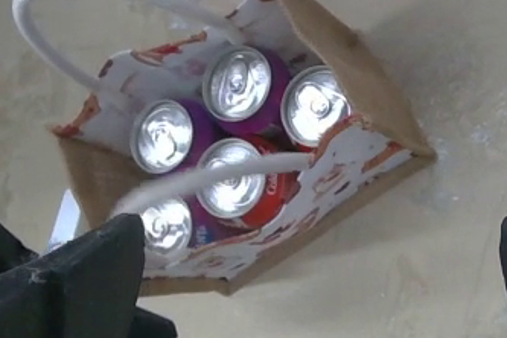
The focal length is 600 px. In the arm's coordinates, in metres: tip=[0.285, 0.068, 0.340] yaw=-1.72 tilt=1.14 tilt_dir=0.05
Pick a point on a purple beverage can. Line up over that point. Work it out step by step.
Purple beverage can: at (175, 131)
Where the gripper would land: (494, 267)
Gap right in the picture ≈ -0.201 m
Gap up in the picture ≈ 0.094 m
Picture right, in the arm's axes = (cos(yaw), sin(yaw)) = (cos(-1.72), sin(-1.72)) = (-0.149, -0.989)
Picture up, in the arm's axes = (-sin(yaw), cos(yaw)) = (0.989, -0.149)
Move = gap right × picture right + gap up × picture up = -0.201 × (-0.149, -0.989) + 0.094 × (0.989, -0.149) = (0.123, 0.185) m
New position = tip + move = (0.285, 0.068) + (0.123, 0.185) = (0.408, 0.253) m
Distance to move = √(0.123² + 0.185²) = 0.222 m
Lined up to begin with (within 0.02 m)? 0.222 ≥ 0.02, so no
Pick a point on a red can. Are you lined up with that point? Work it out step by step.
Red can: at (247, 201)
Where the gripper would land: (494, 267)
Gap right in the picture ≈ -0.142 m
Gap up in the picture ≈ 0.041 m
Picture right, in the arm's axes = (cos(yaw), sin(yaw)) = (cos(-1.72), sin(-1.72)) = (-0.149, -0.989)
Picture up, in the arm's axes = (-sin(yaw), cos(yaw)) = (0.989, -0.149)
Move = gap right × picture right + gap up × picture up = -0.142 × (-0.149, -0.989) + 0.041 × (0.989, -0.149) = (0.062, 0.134) m
New position = tip + move = (0.285, 0.068) + (0.062, 0.134) = (0.347, 0.202) m
Distance to move = √(0.062² + 0.134²) = 0.148 m
Lined up (within 0.02 m)? 0.148 ≥ 0.02, so no
